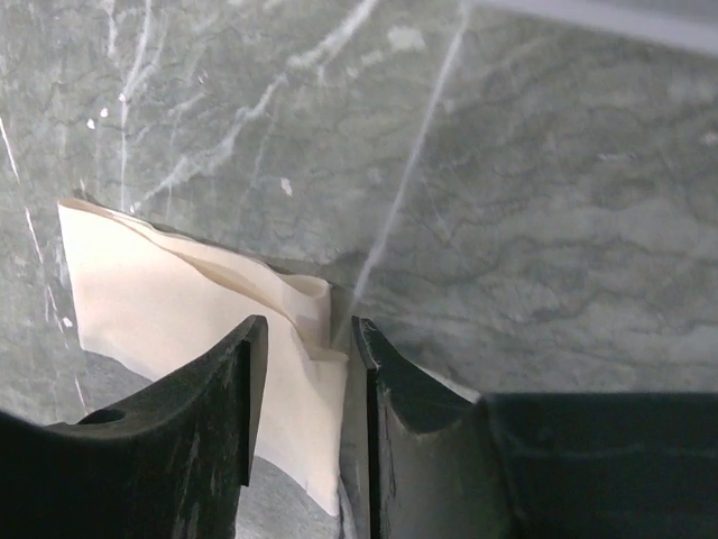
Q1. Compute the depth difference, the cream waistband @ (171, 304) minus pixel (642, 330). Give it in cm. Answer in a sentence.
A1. Seen from the camera, the cream waistband @ (171, 304) lies further off than pixel (642, 330) by about 8.3 centimetres.

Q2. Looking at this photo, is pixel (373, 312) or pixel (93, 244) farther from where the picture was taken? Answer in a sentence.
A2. Comparing pixel (93, 244) and pixel (373, 312), the more distant object is pixel (93, 244).

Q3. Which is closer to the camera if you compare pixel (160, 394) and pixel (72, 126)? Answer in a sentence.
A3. Looking at pixel (160, 394) and pixel (72, 126), what sits nearer the lens is pixel (160, 394).

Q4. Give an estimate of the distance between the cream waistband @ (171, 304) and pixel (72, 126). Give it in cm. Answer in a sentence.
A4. As the crow flies, the cream waistband @ (171, 304) to pixel (72, 126) is 8.1 centimetres.

